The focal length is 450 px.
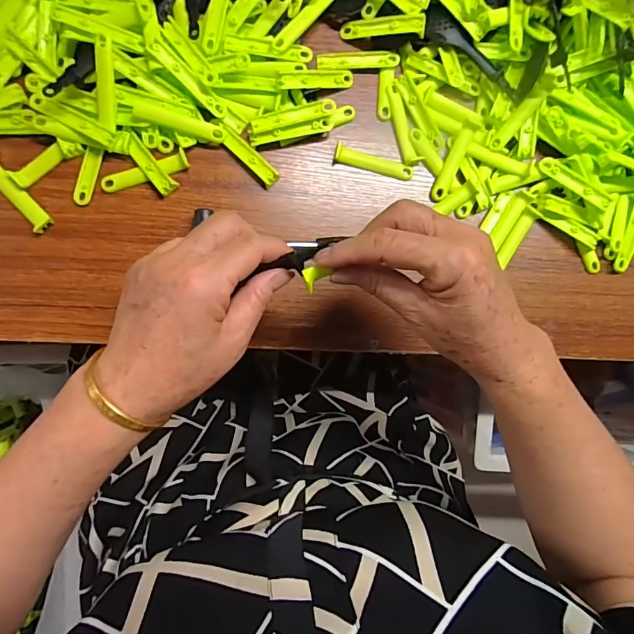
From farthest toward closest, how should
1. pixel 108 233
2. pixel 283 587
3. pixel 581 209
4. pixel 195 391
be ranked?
pixel 581 209 > pixel 108 233 > pixel 195 391 > pixel 283 587

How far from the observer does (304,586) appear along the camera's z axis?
0.225 metres

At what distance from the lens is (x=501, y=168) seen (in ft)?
1.388

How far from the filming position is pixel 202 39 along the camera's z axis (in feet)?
1.250

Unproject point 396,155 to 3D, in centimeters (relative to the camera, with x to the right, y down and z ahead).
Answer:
(7.5, -15.3, 42.2)

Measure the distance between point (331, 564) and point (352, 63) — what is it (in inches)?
15.87

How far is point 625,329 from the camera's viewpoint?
1.458 ft

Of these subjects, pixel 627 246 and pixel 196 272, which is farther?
pixel 627 246

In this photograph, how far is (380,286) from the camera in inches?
11.47

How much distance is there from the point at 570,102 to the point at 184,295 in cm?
39.8

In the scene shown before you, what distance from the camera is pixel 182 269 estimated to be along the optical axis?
25.2 cm

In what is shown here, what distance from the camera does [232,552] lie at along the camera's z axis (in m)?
0.250

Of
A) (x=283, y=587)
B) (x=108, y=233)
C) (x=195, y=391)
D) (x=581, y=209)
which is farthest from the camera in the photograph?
(x=581, y=209)

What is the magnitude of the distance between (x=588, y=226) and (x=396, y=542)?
363mm

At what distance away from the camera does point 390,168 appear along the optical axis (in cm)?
41.8

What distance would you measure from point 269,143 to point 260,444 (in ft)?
0.900

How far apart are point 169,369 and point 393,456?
30.0 centimetres

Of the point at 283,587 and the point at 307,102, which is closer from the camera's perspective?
the point at 283,587

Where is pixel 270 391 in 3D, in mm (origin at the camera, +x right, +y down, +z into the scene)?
(-57, 91, 547)

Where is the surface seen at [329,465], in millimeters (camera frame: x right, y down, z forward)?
(12, 140, 420)

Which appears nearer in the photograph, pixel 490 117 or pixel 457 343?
pixel 457 343

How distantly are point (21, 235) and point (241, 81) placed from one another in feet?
0.750

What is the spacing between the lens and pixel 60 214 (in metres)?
0.381
